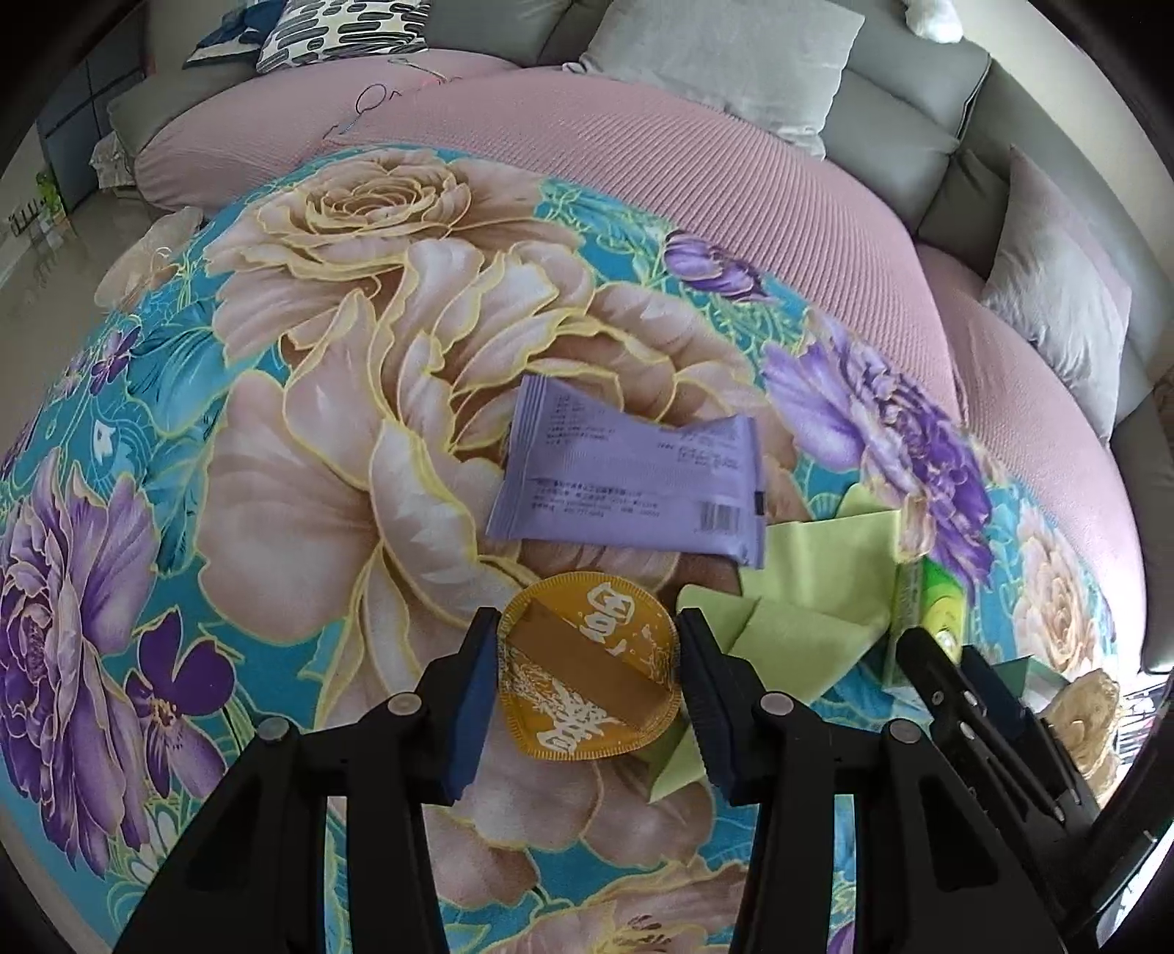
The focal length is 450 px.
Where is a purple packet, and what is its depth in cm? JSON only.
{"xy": [596, 475], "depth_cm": 15.1}
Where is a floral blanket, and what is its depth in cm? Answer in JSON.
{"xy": [246, 501], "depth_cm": 13.9}
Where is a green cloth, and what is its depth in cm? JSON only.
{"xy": [808, 614], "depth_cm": 15.2}
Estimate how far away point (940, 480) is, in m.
0.217
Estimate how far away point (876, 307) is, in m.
0.295
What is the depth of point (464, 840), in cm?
11.6
